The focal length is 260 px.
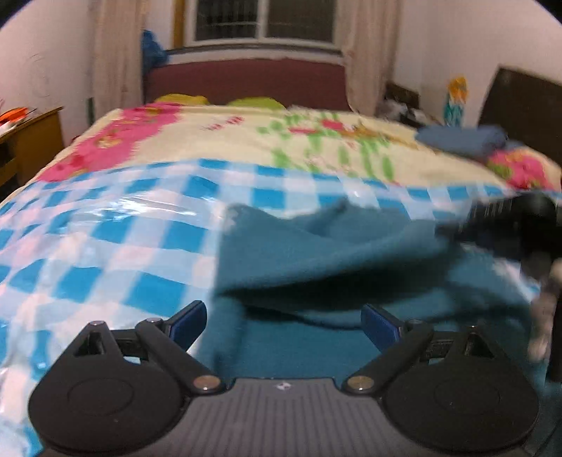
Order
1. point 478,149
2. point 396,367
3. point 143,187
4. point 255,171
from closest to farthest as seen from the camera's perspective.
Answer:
point 396,367 → point 143,187 → point 255,171 → point 478,149

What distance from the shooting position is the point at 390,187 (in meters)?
0.51

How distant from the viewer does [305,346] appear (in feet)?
0.68

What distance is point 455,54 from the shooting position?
1.21 m

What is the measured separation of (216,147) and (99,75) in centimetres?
187.2

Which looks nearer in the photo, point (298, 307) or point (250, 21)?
point (298, 307)

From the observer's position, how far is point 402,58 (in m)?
1.63

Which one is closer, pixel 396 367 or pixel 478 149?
pixel 396 367

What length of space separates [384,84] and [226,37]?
1.35m

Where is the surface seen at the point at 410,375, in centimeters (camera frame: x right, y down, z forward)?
(3.4, 3.5, 5.8)

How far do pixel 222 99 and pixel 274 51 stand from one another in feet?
1.92

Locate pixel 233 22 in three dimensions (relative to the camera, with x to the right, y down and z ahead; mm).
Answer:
(-413, -1866, 1573)

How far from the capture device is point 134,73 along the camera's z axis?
4.809 ft

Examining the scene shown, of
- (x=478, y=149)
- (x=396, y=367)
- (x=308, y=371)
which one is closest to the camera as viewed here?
(x=396, y=367)

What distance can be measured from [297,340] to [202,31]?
2.44m

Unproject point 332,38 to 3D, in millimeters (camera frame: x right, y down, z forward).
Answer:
(418, -1745, 1672)

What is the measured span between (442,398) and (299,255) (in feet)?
0.81

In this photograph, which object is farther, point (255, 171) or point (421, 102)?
point (421, 102)

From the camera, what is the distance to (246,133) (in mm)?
658

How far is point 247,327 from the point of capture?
21.4 centimetres

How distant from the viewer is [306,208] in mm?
402

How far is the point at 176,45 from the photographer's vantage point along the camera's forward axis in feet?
5.10

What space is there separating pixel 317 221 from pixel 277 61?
1.85m
